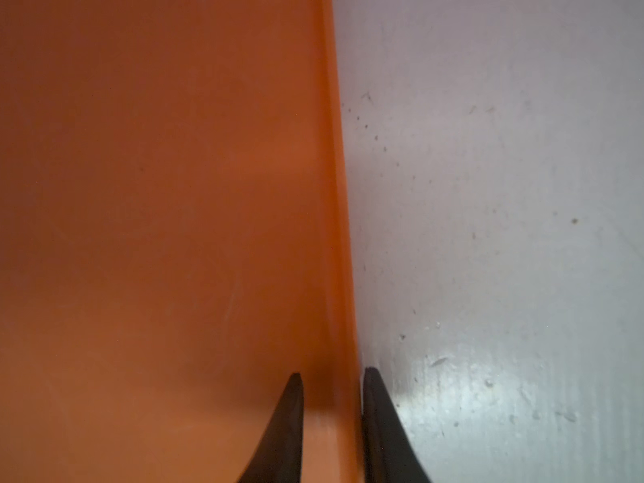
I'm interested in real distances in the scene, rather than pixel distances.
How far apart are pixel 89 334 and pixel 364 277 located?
0.11 meters

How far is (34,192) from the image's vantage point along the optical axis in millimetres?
107

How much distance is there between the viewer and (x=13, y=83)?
105 millimetres

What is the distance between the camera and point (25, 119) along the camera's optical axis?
10.5cm

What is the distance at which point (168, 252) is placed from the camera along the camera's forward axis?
10.4 cm

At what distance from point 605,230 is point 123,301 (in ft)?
0.58

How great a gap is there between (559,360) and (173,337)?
0.14 metres

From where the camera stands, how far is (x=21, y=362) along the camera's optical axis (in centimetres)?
11.2

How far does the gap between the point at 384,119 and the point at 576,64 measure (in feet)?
0.21

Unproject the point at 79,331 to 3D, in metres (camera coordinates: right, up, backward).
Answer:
(-0.098, -0.034, -0.109)

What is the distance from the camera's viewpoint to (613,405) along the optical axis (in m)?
0.10

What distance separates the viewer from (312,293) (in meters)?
0.10

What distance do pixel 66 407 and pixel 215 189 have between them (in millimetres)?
106

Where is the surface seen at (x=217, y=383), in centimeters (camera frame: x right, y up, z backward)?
(-4.0, -5.2, -10.6)

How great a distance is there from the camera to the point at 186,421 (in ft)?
0.36

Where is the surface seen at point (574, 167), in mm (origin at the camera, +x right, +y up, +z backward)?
(85, 23, -90)

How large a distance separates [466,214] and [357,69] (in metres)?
0.06

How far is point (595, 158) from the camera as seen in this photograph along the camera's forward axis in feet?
0.29
